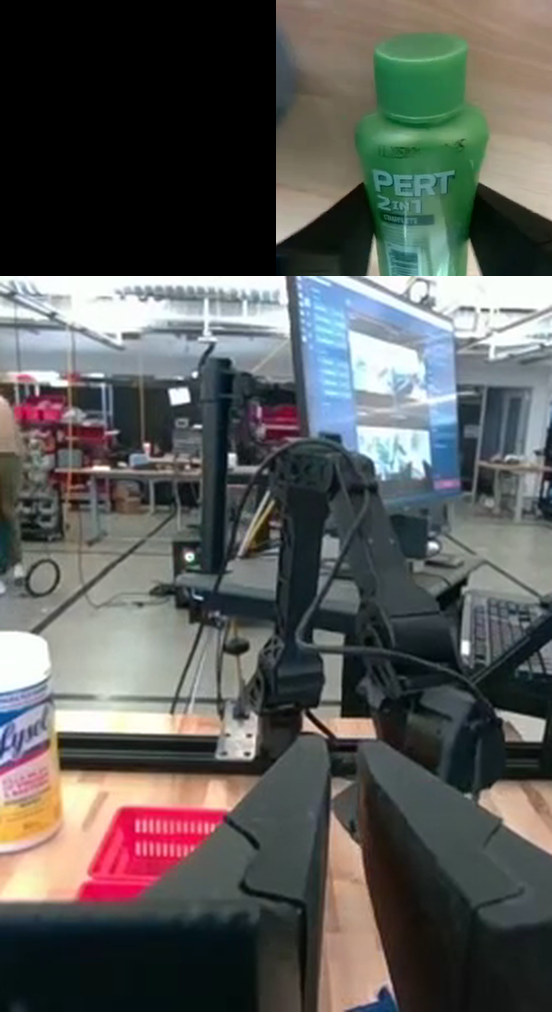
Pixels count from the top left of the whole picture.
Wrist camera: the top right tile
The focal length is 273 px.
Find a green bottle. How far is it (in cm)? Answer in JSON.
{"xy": [421, 166], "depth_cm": 7.3}
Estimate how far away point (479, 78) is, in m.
0.09
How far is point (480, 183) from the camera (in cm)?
10.4
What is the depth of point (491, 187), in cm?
11.4
